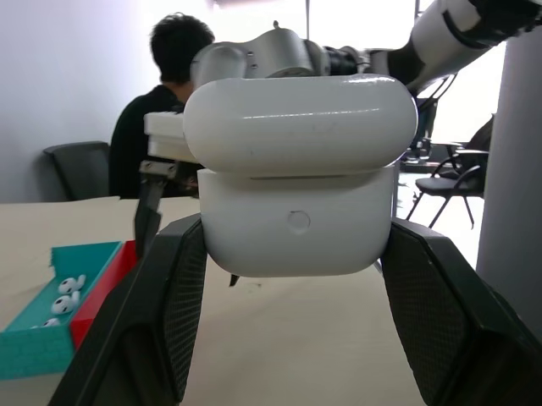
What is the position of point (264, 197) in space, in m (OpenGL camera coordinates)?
(-0.001, 0.002, -0.084)

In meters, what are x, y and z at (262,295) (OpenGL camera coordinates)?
(-0.008, -0.094, -0.345)

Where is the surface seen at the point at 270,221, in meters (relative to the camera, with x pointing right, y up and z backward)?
(0.000, -0.004, -0.085)

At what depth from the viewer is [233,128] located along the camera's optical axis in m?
0.072

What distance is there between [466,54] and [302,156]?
1.001 ft

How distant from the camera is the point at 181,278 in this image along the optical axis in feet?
0.229

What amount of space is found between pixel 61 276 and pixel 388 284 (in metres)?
0.399

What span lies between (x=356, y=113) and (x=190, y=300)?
0.182 ft

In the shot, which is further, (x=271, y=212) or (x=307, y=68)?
(x=307, y=68)

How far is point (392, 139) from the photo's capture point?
0.073m

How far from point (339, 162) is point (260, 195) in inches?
0.84

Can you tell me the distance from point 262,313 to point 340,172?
259 millimetres

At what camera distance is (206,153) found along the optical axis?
3.02 inches

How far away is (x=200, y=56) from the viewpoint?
0.799 feet

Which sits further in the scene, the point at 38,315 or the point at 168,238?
the point at 38,315

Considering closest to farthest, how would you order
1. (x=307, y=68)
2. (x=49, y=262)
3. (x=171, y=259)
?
(x=171, y=259), (x=307, y=68), (x=49, y=262)

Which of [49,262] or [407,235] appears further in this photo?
[49,262]

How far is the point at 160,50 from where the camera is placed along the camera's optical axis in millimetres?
906

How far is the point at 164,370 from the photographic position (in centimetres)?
6.3

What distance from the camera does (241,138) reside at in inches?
2.85

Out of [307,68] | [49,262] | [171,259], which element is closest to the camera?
[171,259]

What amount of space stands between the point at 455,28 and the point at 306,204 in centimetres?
29.2

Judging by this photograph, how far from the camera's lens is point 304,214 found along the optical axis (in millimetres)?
84
